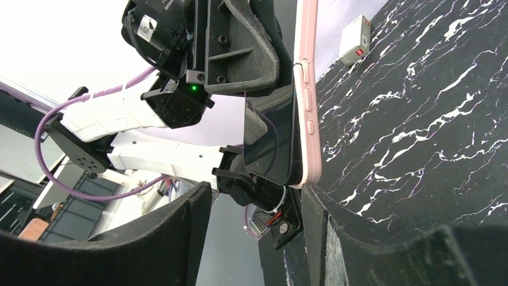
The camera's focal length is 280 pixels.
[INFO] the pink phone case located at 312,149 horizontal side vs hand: Right.
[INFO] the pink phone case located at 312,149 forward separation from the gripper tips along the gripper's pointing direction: 13 millimeters.
